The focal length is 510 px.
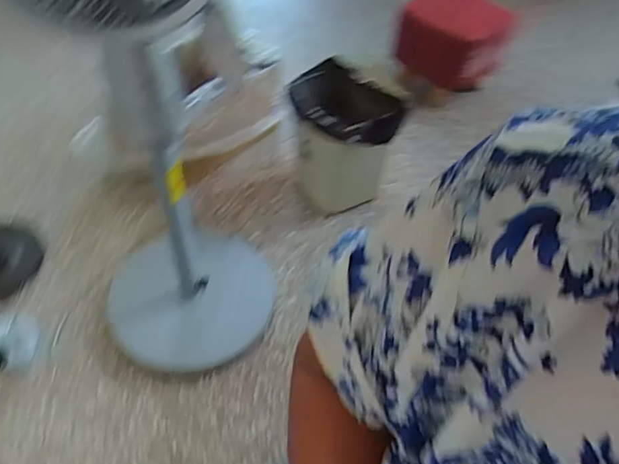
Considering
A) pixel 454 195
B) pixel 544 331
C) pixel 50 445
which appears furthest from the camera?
pixel 50 445

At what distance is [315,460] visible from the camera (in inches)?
13.03

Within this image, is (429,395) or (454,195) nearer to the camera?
(454,195)

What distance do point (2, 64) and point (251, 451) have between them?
3.810 feet

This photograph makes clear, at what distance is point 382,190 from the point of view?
132.2cm

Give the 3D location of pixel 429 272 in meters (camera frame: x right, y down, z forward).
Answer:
(0.057, 0.019, 0.250)

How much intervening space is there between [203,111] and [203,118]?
17 millimetres

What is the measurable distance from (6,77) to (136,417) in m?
1.02

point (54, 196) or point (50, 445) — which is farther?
point (54, 196)

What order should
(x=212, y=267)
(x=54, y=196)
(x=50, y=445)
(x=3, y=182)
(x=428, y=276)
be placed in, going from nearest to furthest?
1. (x=428, y=276)
2. (x=50, y=445)
3. (x=212, y=267)
4. (x=54, y=196)
5. (x=3, y=182)

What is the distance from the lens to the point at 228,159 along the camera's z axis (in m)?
1.30

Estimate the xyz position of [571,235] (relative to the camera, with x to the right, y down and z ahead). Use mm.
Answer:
(93, 1, 191)

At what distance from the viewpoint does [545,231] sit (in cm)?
19.9

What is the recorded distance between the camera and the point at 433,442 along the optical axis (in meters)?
0.25

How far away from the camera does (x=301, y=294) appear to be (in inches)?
43.75

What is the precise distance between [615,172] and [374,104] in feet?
3.16

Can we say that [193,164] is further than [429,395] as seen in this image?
Yes

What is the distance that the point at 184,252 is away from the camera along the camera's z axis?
3.267 feet

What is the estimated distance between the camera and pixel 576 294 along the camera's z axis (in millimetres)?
189

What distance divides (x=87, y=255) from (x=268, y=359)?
49.7 centimetres

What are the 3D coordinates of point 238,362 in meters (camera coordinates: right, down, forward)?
(-0.139, 0.255, 0.994)

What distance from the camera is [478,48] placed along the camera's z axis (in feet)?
4.78

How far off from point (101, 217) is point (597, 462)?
1157 mm
